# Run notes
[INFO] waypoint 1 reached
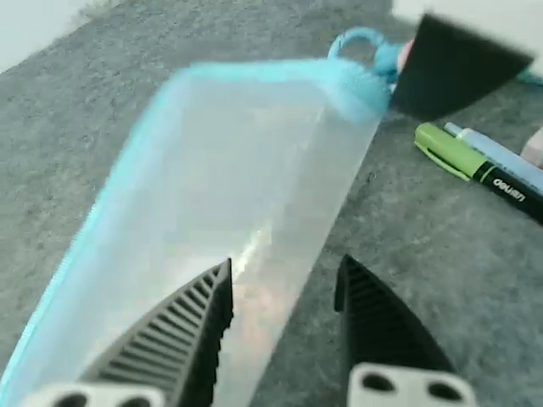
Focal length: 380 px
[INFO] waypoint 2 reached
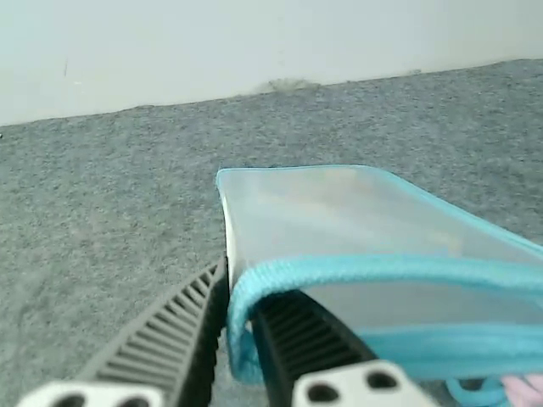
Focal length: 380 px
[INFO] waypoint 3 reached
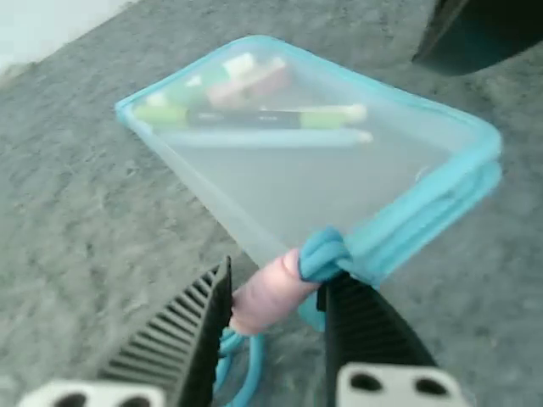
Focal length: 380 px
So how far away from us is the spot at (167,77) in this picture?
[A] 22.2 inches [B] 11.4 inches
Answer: [B] 11.4 inches
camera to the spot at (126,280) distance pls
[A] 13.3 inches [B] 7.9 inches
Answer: [B] 7.9 inches
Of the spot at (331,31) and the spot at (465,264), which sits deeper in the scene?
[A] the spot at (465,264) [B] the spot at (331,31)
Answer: [B] the spot at (331,31)
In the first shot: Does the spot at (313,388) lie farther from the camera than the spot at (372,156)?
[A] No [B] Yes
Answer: [A] No
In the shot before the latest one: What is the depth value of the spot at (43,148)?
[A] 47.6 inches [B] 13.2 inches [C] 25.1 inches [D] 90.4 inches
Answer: [B] 13.2 inches
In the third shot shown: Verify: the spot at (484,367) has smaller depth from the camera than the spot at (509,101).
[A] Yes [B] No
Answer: [A] Yes
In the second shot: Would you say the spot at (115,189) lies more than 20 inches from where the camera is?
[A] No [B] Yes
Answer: [A] No
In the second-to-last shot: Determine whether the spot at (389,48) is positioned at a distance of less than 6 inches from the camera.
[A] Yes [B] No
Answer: [B] No
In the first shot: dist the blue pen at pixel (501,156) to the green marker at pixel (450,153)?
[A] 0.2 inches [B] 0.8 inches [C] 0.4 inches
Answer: [B] 0.8 inches
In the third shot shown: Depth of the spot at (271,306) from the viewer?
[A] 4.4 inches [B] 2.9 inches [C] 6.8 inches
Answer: [A] 4.4 inches
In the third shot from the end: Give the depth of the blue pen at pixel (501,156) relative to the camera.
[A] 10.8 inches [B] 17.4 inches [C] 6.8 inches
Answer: [C] 6.8 inches
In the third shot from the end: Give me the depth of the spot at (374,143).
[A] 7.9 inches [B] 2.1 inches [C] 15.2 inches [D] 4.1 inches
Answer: [A] 7.9 inches
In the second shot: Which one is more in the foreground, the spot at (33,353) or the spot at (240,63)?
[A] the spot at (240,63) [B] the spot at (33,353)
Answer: [B] the spot at (33,353)
